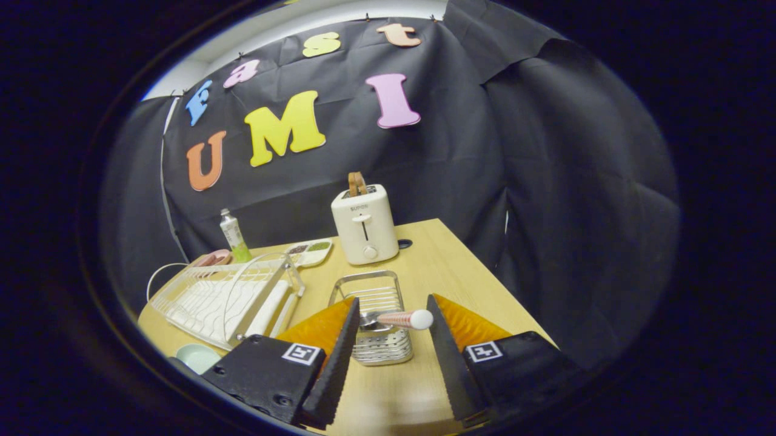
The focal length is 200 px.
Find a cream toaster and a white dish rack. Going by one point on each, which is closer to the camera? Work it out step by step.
Cream toaster: pixel (359, 211), depth ≈ 37.4 cm
White dish rack: pixel (254, 303), depth ≈ 18.9 cm
Compare the depths: 18.9 < 37.4
Closer: white dish rack
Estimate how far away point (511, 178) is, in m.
0.661
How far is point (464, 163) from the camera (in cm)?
69.6
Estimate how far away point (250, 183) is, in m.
0.638
